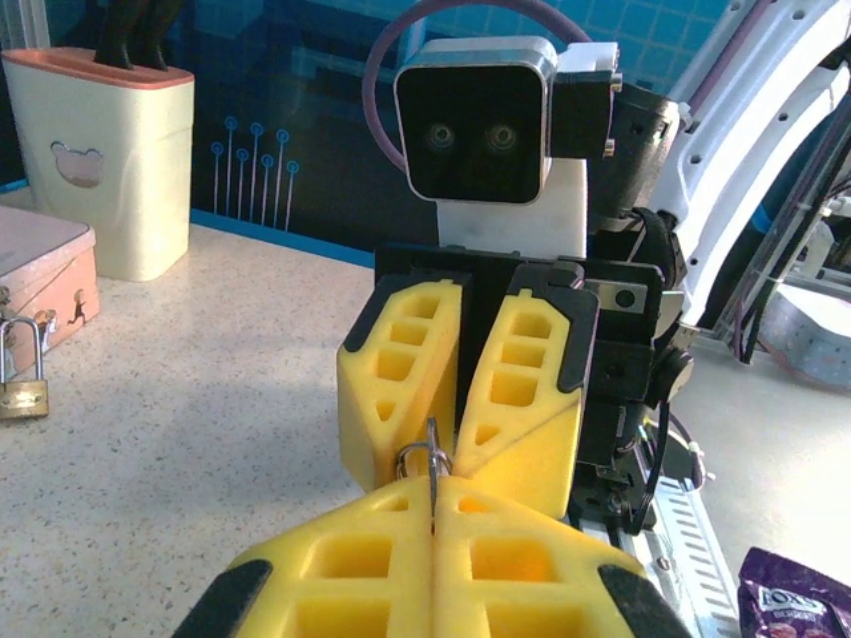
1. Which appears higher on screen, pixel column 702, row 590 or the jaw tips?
In the 2D image, the jaw tips appear higher than pixel column 702, row 590.
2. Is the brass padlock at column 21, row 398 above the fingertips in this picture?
Yes.
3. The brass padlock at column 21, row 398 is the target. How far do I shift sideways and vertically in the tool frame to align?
Shift 28.8 cm left and 14.0 cm down.
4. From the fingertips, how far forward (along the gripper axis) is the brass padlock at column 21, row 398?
22.2 cm in the pointing direction.
